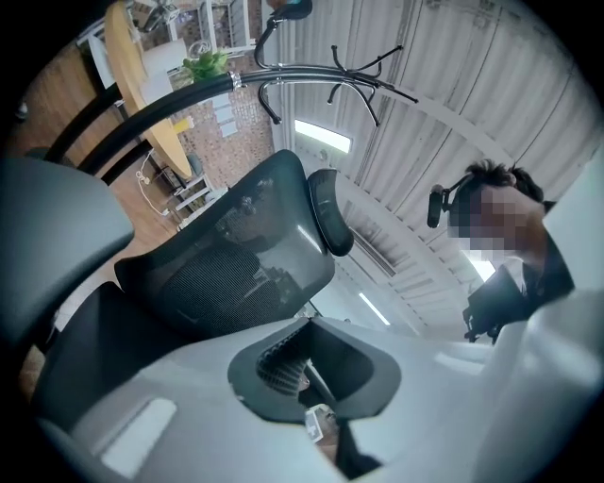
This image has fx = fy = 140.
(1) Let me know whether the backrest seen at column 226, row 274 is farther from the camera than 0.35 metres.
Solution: Nope
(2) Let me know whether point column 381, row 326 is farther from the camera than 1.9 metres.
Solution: Yep
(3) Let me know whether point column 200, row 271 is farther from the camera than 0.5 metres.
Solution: Nope
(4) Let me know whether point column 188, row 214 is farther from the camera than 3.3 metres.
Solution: Nope
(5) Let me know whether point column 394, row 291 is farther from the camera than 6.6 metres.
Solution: Nope
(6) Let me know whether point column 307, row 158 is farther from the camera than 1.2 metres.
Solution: Yep
